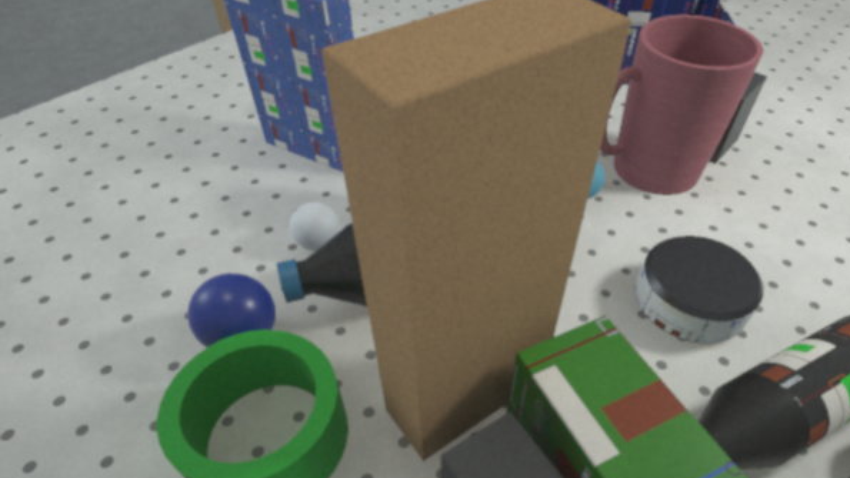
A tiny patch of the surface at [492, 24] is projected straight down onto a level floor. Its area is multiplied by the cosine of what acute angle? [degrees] 0 degrees
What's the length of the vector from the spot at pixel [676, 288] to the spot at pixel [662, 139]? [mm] 152 millimeters
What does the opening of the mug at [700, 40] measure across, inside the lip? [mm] 87 millimeters
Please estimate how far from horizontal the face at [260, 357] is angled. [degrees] 90 degrees
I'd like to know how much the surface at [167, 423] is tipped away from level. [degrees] 0 degrees
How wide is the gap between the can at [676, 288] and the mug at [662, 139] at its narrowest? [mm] 86 millimeters
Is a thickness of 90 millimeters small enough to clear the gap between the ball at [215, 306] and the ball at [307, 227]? nope
